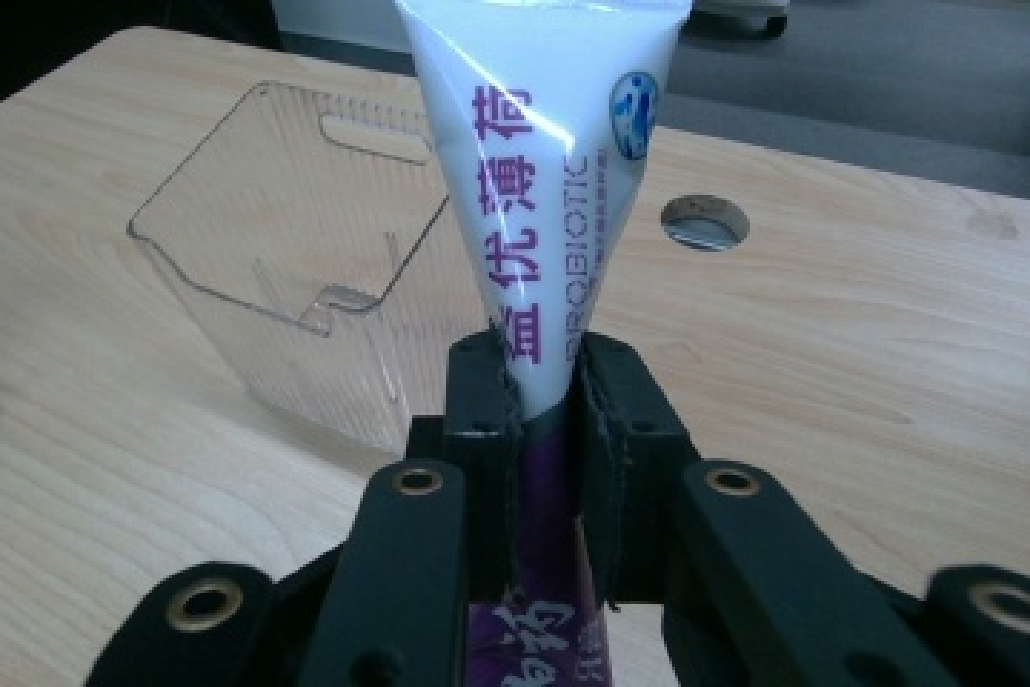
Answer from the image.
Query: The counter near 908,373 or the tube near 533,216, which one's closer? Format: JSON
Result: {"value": "tube"}
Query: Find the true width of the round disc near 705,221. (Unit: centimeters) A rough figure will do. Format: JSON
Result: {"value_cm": 5}
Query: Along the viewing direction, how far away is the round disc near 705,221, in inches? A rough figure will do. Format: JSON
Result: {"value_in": 14}
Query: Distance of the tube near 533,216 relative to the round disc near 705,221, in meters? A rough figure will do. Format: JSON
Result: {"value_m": 0.32}
